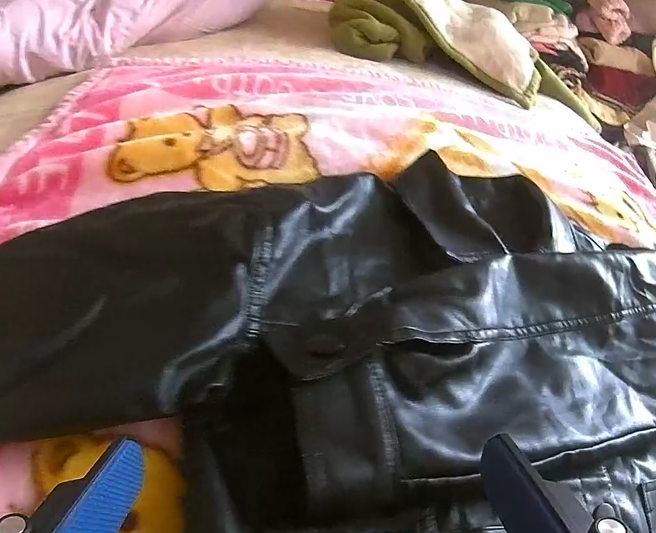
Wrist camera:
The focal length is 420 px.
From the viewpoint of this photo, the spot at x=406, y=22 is 0.790 meters away.
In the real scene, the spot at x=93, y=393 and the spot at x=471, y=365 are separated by 0.206 meters, point to point.
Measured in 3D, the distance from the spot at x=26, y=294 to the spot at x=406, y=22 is 0.877 meters.
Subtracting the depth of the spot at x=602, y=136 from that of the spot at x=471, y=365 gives -1.282 meters.
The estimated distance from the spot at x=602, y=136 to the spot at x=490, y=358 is 1.821 meters.
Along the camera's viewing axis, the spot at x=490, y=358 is 0.242 meters out.
